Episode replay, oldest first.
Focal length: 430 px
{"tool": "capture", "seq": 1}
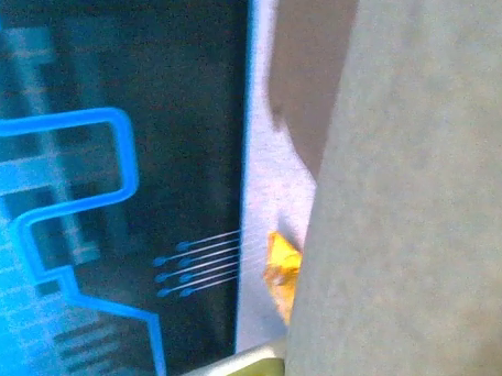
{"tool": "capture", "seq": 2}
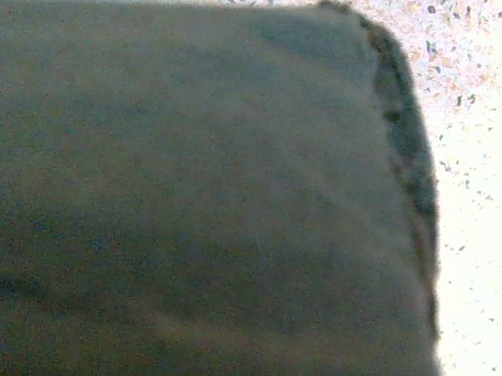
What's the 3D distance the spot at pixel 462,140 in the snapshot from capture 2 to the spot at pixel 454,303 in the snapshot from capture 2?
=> roughly 3 inches
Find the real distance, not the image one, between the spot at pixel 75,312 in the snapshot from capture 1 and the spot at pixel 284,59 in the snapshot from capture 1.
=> roughly 19 inches
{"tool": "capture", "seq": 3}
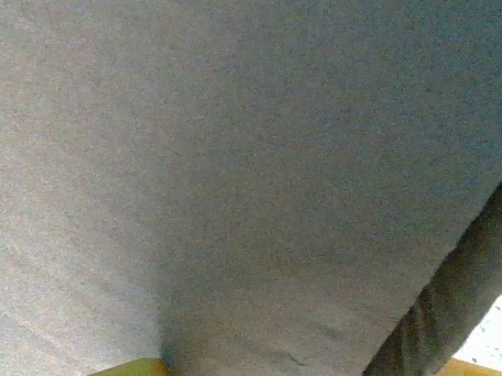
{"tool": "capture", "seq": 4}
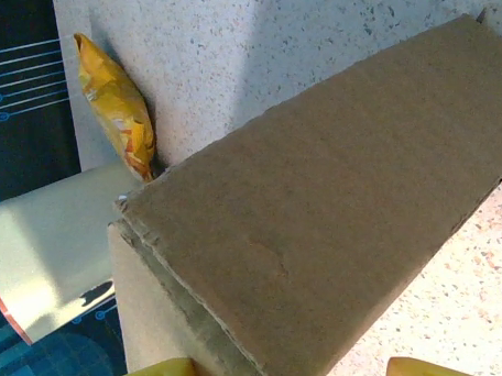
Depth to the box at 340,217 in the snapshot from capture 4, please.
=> roughly 4 inches
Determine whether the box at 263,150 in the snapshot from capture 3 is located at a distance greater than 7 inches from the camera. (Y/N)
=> N
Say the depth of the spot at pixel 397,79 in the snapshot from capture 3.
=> roughly 3 inches
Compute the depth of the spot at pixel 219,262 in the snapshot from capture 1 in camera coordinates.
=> roughly 29 inches
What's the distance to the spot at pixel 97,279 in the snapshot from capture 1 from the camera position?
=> roughly 25 inches
